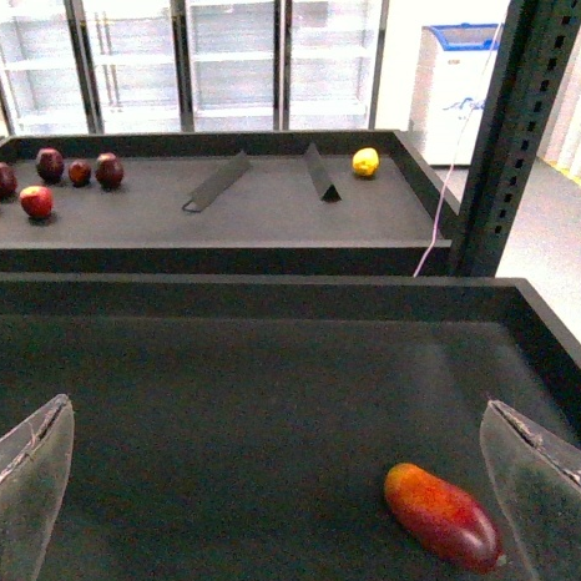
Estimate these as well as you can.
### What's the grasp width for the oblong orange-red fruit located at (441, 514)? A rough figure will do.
I'd put it at 7 centimeters.

